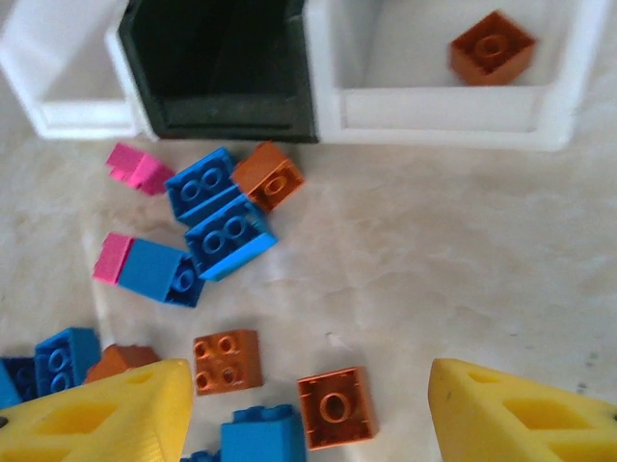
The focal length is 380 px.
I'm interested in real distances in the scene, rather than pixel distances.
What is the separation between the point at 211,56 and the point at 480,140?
0.688ft

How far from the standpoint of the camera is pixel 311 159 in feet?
0.807

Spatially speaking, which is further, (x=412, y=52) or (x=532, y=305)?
(x=412, y=52)

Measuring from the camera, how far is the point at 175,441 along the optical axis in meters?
0.083

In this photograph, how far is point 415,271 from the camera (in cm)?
20.4

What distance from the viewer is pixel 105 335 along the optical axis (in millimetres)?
261

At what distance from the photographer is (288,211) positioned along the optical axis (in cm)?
24.1

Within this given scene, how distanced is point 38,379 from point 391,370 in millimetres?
223

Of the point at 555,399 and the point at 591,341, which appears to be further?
the point at 591,341

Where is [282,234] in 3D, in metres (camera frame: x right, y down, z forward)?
(-0.016, 0.000, 0.238)

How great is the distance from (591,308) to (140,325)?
0.847ft

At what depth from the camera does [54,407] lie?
6.7 centimetres

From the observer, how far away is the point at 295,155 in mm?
251

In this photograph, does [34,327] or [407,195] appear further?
[34,327]

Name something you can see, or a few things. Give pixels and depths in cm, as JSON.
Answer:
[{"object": "single orange brick", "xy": [492, 46], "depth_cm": 20.3}]

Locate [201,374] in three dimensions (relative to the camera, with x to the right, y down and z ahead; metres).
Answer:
(-0.057, 0.075, 0.203)

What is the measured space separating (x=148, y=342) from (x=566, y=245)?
24.8cm

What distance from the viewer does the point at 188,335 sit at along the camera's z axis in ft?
0.786
